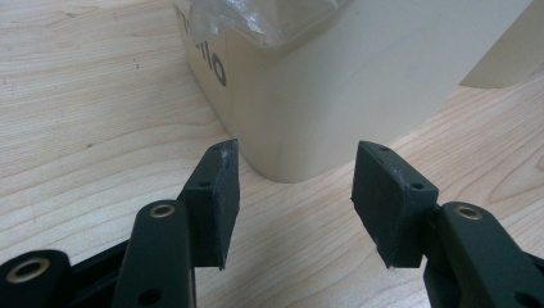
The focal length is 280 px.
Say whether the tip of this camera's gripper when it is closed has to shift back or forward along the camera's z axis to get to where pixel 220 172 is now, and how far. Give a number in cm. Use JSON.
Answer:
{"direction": "back", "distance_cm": 3.4}

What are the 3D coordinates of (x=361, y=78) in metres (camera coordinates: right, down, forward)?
(0.031, -0.026, 0.097)

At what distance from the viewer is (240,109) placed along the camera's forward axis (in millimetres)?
126

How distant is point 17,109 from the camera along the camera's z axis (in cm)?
16.6

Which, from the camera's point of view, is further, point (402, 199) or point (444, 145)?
point (444, 145)

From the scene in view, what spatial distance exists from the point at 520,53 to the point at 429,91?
0.352 ft

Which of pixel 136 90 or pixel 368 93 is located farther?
pixel 136 90

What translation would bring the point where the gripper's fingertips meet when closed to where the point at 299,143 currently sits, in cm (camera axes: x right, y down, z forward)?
(0.2, -1.2, 0.6)

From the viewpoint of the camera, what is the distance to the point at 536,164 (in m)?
0.173

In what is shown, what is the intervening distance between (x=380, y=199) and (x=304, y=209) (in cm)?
6.3

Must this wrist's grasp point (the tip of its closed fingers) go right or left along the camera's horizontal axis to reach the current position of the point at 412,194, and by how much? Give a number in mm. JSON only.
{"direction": "right", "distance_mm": 27}

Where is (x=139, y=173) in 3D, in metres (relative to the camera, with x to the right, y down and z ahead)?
(-0.071, 0.010, 0.148)

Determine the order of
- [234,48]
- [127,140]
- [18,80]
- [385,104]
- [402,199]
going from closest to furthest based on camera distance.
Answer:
[402,199], [234,48], [385,104], [127,140], [18,80]

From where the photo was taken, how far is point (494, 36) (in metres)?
0.132

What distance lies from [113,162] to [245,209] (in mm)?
77

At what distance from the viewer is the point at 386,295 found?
0.122m

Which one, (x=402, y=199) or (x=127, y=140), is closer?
(x=402, y=199)

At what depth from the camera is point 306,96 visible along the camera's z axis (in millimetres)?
96

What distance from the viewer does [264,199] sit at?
145 millimetres

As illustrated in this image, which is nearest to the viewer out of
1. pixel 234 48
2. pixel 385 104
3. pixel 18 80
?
pixel 234 48

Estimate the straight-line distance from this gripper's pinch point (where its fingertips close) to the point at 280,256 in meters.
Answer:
0.043

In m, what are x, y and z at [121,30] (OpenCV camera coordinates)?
(-0.119, -0.098, 0.218)

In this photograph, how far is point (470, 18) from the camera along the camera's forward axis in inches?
4.10

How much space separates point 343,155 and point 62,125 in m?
0.163

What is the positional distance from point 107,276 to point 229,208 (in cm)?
3.5

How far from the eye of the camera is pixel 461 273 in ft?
0.182

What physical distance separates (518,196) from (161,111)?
0.217m
